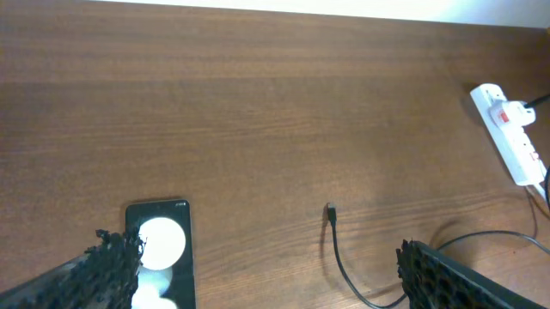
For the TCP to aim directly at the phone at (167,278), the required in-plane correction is 12 centimetres to the left and 18 centimetres down.
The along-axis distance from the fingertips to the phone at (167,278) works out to 14 centimetres.
